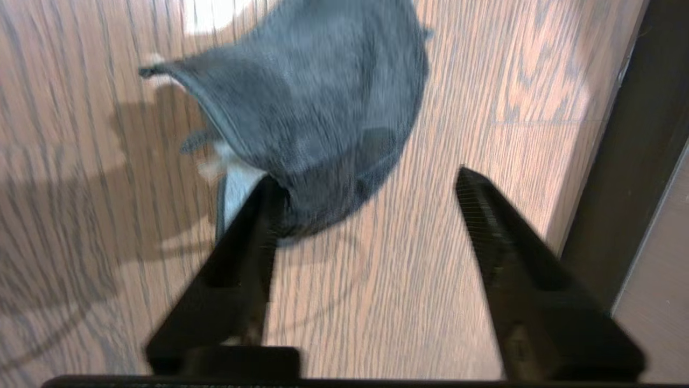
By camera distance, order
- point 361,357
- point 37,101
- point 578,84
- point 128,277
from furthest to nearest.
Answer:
point 361,357, point 578,84, point 128,277, point 37,101

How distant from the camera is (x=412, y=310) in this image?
1.038 feet

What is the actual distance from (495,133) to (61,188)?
0.279 meters

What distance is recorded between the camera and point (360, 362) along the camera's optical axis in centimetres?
31.7

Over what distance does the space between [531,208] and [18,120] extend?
1.166 ft

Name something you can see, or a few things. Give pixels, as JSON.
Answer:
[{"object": "cloth", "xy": [323, 119]}]

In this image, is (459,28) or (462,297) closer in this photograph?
(459,28)

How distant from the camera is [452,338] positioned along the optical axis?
35.8 cm

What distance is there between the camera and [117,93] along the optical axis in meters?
0.172

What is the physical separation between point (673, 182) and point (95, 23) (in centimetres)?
38.0

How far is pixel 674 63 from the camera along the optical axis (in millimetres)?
246

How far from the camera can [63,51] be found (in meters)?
0.158

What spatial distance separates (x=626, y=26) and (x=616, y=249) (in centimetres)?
18.2

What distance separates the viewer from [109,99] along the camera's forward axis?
0.171m

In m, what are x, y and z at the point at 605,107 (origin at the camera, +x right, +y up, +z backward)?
(0.221, 0.072, -0.288)

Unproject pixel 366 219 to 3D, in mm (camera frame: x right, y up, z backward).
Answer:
(17, -19, -256)

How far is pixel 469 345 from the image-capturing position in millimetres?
376

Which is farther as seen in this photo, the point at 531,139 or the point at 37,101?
the point at 531,139
